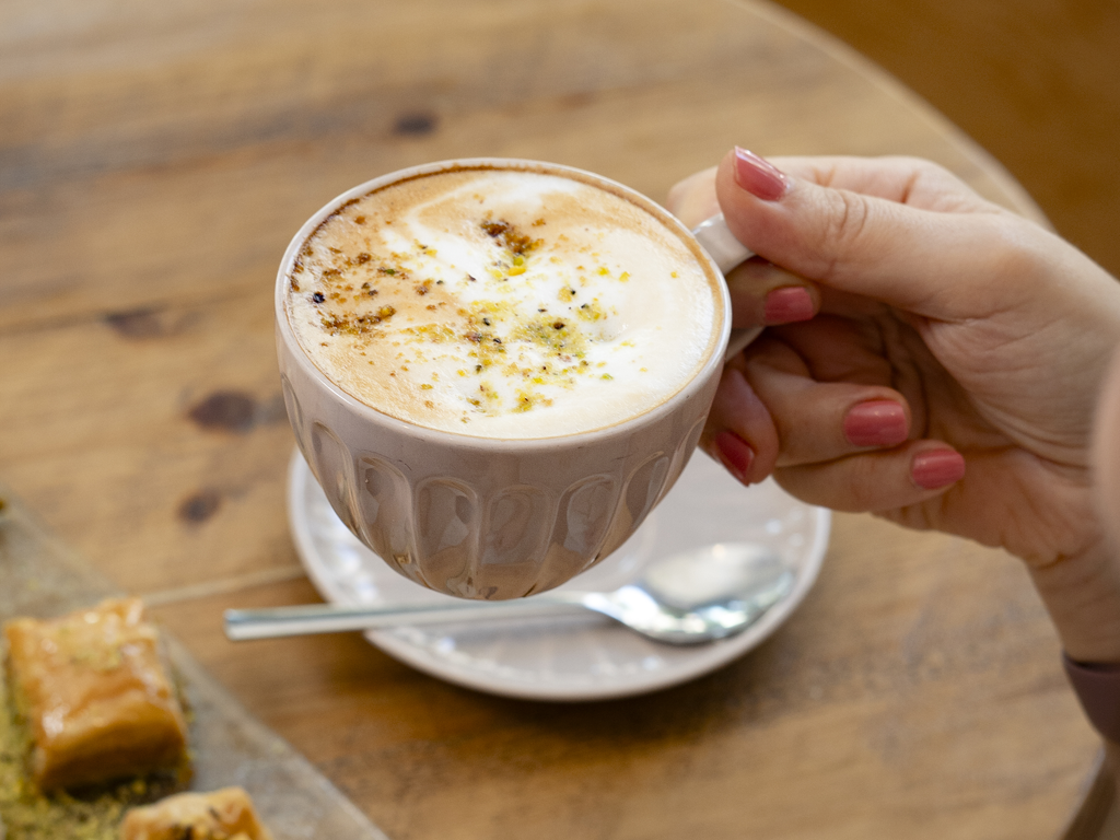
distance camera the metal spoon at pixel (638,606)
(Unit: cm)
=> 44.6 centimeters.
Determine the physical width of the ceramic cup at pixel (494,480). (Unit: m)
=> 0.087 meters.
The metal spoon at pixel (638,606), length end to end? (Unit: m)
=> 0.156 meters.
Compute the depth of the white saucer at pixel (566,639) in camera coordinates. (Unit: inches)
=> 17.4 inches.
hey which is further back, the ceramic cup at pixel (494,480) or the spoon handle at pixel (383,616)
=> The spoon handle.
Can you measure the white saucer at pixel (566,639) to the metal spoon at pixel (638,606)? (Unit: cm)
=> 2.2 centimeters.
